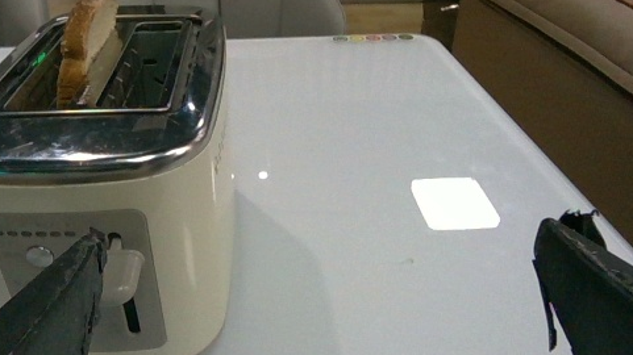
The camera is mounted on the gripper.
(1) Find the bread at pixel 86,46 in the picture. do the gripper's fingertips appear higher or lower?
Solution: lower
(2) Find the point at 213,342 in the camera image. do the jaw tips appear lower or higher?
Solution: higher
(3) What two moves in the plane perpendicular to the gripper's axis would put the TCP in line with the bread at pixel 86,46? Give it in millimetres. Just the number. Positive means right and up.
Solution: -117, -58
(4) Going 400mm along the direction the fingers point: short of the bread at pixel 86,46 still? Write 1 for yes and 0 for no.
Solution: 0
